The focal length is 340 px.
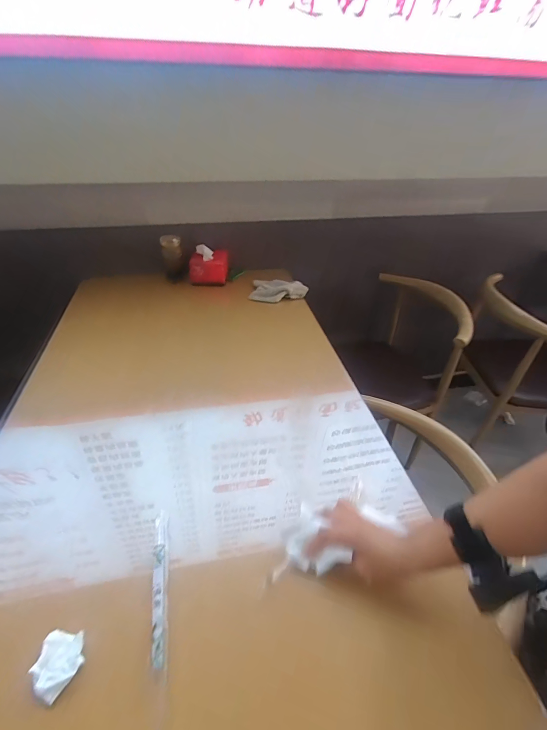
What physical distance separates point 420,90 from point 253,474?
1698mm

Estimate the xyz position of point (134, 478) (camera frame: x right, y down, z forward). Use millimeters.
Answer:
(-659, 538, 1631)

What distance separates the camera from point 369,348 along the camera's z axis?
156.6cm

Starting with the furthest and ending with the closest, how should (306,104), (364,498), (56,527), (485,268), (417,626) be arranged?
(364,498)
(56,527)
(485,268)
(306,104)
(417,626)

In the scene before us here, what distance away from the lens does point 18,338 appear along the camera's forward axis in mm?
1200

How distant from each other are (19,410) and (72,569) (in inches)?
42.50

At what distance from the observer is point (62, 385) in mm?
1246

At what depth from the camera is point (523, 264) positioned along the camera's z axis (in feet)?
4.485

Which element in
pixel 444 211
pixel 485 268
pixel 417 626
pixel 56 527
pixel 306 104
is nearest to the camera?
pixel 417 626

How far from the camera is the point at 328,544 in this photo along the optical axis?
0.438 metres

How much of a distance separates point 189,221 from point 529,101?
1021mm

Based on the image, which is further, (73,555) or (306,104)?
(73,555)

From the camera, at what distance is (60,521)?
65.95 inches

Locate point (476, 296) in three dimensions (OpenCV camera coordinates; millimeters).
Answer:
(804, -273, 1366)

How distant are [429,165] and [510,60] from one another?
28.7 cm

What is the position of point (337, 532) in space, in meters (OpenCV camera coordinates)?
(0.082, 0.215, 0.442)

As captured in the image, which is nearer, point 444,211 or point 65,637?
point 65,637

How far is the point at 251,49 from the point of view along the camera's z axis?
2.495ft

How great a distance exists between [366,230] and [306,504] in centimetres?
148.4

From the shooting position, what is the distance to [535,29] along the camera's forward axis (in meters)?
0.886

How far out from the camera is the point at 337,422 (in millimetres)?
1763

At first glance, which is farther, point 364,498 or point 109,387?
point 364,498

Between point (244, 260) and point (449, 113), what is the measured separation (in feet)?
2.495
